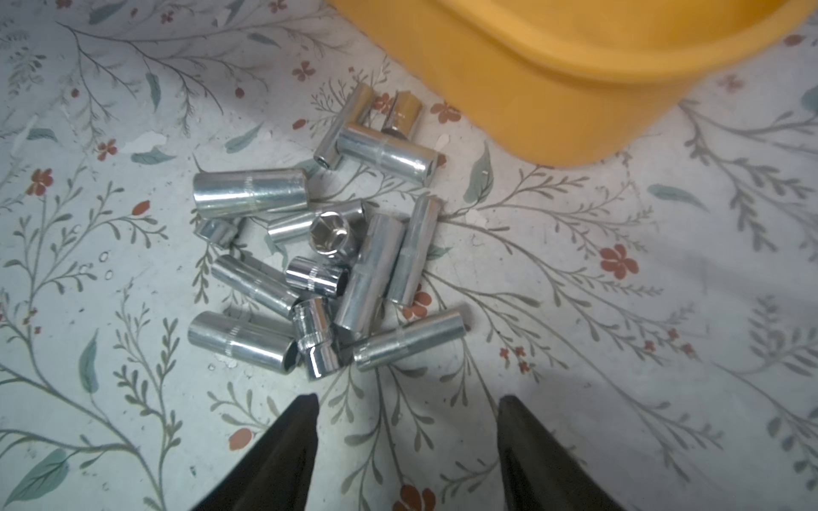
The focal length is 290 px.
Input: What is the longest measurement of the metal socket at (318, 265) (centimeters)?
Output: Maybe 2.9 centimeters.
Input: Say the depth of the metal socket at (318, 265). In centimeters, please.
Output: Close to 13.1 centimeters.
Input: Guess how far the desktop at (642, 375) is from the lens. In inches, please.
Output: About 4.4 inches.
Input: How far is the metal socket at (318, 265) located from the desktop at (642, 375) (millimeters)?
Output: Approximately 139 millimeters.
